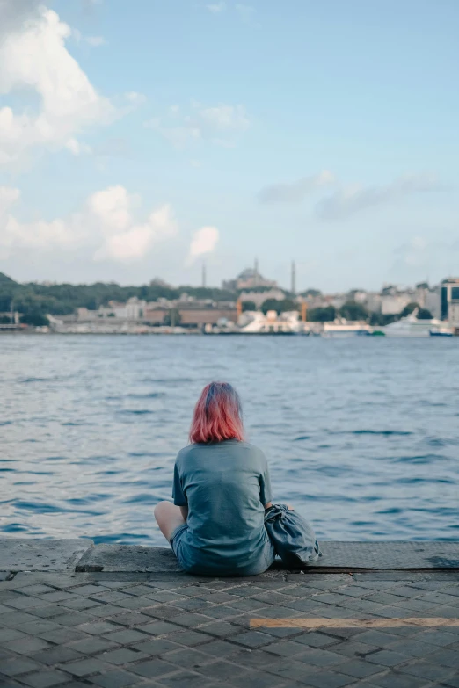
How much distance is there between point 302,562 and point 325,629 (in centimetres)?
94

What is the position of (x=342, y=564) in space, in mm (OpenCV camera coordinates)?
(572, 1116, 4523)

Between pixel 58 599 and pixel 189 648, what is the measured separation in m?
0.85

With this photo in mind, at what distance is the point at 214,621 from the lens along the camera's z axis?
142 inches

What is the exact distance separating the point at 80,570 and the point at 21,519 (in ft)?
15.2

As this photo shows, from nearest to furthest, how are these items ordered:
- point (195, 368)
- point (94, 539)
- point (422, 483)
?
point (94, 539) → point (422, 483) → point (195, 368)

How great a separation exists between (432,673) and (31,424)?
15880mm

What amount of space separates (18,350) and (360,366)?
35.7 m

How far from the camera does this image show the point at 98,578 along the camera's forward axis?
4270 millimetres

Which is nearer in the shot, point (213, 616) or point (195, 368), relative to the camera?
point (213, 616)

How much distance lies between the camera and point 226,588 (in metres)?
4.13

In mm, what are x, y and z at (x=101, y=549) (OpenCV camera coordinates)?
(-680, 1094, 4754)

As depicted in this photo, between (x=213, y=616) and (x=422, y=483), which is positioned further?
(x=422, y=483)

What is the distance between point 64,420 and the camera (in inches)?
765

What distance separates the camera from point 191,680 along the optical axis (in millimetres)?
2998

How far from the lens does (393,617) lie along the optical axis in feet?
12.1

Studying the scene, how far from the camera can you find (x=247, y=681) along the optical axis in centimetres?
299

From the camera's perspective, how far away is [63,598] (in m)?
3.91

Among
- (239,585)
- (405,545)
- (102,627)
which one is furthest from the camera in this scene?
(405,545)

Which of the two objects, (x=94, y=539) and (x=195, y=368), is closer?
(x=94, y=539)

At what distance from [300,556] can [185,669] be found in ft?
4.67

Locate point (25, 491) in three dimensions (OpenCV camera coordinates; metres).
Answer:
(-2.36, 1.71, 10.38)

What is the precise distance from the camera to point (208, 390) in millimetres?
4434
